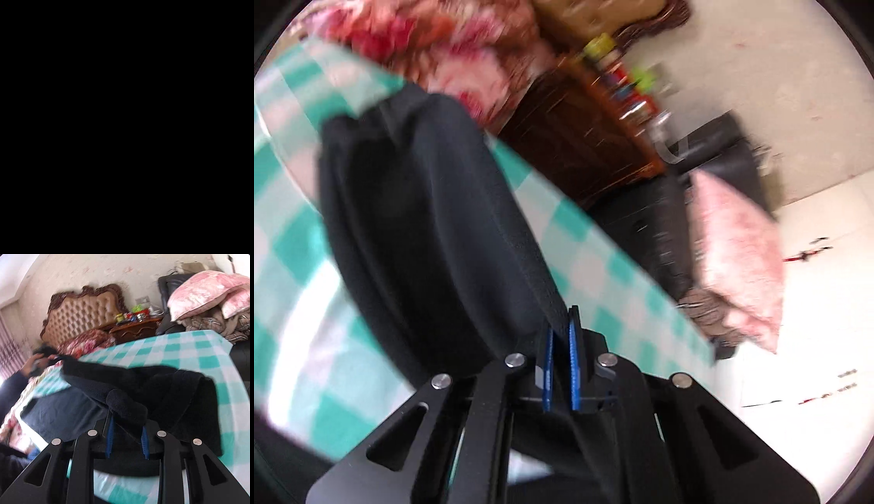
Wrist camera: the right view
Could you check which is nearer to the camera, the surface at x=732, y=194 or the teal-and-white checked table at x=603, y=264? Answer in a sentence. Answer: That's the teal-and-white checked table at x=603, y=264.
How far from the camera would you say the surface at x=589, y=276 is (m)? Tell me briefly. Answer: 0.318 metres.
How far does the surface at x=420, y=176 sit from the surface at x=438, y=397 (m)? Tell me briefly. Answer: Roughly 0.159 metres in a straight line.
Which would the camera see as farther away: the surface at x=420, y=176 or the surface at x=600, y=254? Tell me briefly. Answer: Looks like the surface at x=600, y=254.
